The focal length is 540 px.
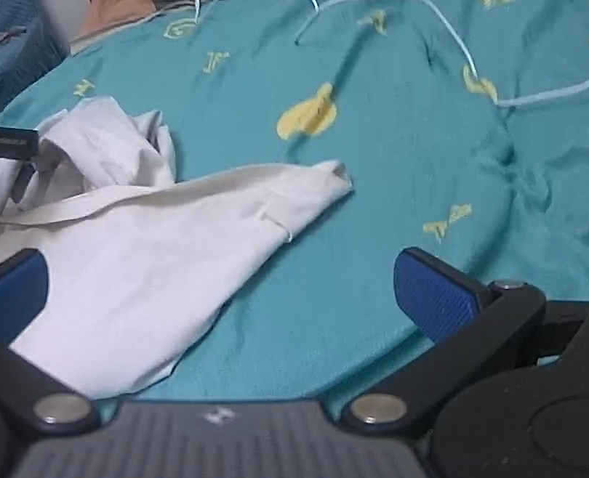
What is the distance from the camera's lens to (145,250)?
0.334 meters

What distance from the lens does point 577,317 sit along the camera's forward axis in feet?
0.287

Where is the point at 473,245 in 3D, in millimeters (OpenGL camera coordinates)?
(104, -7, -306)

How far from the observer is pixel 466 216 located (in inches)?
12.76

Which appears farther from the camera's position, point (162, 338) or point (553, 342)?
point (162, 338)

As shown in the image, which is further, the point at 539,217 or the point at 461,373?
the point at 539,217

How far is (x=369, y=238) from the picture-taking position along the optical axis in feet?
1.108

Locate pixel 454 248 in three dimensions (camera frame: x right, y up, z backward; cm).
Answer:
(9.3, -0.8, -30.6)

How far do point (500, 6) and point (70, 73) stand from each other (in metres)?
0.601

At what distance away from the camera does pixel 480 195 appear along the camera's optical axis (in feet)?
1.116

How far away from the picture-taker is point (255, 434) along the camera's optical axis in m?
0.058

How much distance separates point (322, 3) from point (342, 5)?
31 millimetres

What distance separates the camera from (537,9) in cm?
50.9

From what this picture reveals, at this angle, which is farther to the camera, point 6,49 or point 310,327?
point 6,49

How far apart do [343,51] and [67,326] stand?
0.394m

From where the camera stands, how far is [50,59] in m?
1.129

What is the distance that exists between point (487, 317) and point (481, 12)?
0.575 meters

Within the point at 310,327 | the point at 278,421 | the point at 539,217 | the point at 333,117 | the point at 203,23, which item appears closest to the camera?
the point at 278,421

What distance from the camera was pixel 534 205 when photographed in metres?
0.340

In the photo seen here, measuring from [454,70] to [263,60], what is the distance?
21.4cm

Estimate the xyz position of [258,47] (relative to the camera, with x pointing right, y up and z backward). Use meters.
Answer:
(-0.040, 0.224, -0.605)

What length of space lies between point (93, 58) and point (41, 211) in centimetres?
47.7

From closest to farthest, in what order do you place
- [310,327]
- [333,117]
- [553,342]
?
1. [553,342]
2. [310,327]
3. [333,117]
